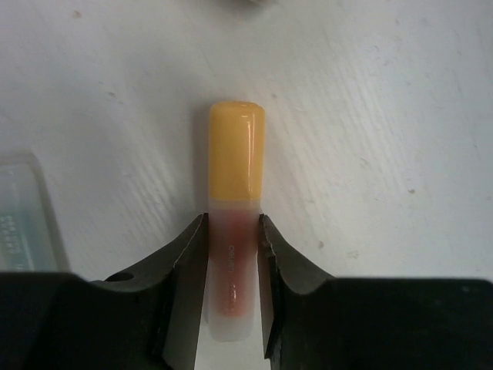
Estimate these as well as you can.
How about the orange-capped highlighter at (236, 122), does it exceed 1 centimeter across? Yes
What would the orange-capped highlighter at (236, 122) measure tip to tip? About 12 centimeters.
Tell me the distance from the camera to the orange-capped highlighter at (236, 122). 12 centimeters, roughly.
